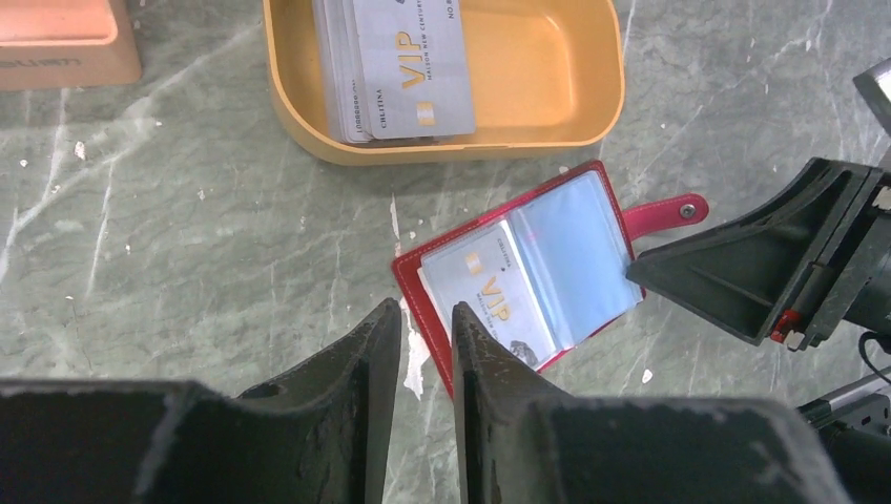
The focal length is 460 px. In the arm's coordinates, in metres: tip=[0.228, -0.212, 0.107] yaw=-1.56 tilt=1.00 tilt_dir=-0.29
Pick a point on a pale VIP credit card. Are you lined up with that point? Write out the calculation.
Pale VIP credit card: at (472, 272)
Going straight down, the gripper lands at: (353, 294)
Offset right in the picture ≈ 0.066 m
Offset up in the picture ≈ 0.012 m
Picture right, in the arm's axes = (cos(yaw), sin(yaw)) = (cos(-1.56), sin(-1.56)) = (0.011, -1.000)
Picture up, in the arm's axes = (-sin(yaw), cos(yaw)) = (1.000, 0.011)
Move = offset right · picture right + offset up · picture up = 0.066 · (0.011, -1.000) + 0.012 · (1.000, 0.011) = (0.013, -0.066) m
New position = tip + move = (0.228, -0.212) + (0.013, -0.066) = (0.241, -0.278) m
Length of the move = √(0.013² + (-0.066)²) = 0.067 m
Lined up (within 0.02 m)? 0.067 ≥ 0.02, so no
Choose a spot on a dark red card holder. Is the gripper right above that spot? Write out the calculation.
Dark red card holder: at (676, 212)
Going straight down, the gripper lands at: (353, 294)
Offset right in the picture ≈ 0.214 m
Offset up in the picture ≈ 0.056 m
Picture right, in the arm's axes = (cos(yaw), sin(yaw)) = (cos(-1.56), sin(-1.56)) = (0.011, -1.000)
Picture up, in the arm's axes = (-sin(yaw), cos(yaw)) = (1.000, 0.011)
Move = offset right · picture right + offset up · picture up = 0.214 · (0.011, -1.000) + 0.056 · (1.000, 0.011) = (0.058, -0.213) m
New position = tip + move = (0.228, -0.212) + (0.058, -0.213) = (0.286, -0.425) m
Length of the move = √(0.058² + (-0.213)²) = 0.221 m
Lined up (within 0.02 m)? 0.221 ≥ 0.02, so no
